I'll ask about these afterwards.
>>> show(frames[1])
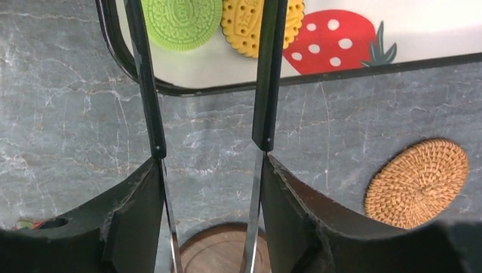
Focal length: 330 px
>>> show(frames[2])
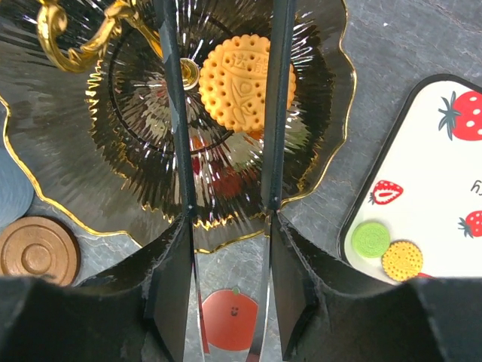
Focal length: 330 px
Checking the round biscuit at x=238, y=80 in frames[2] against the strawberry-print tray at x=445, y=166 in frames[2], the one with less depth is the round biscuit.
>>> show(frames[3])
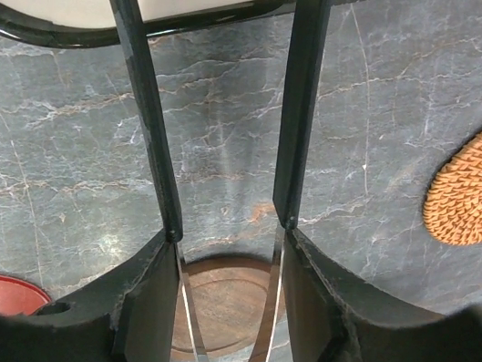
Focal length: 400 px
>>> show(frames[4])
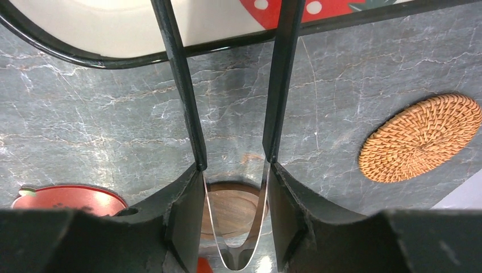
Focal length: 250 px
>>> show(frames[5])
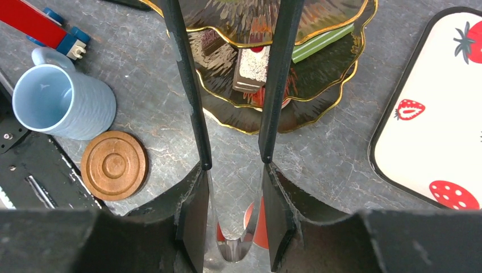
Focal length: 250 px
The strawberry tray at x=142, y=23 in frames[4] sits 115 millimeters from the camera.
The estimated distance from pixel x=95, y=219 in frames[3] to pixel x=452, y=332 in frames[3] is 161 millimeters.
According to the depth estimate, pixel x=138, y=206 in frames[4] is 81 millimeters from the camera.
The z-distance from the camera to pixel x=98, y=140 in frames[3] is 151 millimeters.
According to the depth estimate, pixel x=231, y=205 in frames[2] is 166 millimeters from the camera.
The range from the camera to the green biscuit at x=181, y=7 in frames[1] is 166 millimeters.
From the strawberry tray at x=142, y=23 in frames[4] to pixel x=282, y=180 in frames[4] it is 97 millimeters.
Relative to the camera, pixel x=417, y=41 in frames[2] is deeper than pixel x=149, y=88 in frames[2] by 223 millimeters.
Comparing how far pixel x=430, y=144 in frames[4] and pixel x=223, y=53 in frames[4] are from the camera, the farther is pixel x=430, y=144 in frames[4].
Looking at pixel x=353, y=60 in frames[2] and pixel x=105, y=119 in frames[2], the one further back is pixel x=353, y=60 in frames[2].
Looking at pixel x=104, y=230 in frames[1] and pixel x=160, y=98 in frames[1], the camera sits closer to pixel x=104, y=230 in frames[1].
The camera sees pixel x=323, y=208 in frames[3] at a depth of 207 millimeters.
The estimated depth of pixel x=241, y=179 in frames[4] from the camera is 213 millimeters.
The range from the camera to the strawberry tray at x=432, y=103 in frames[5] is 343 millimeters.
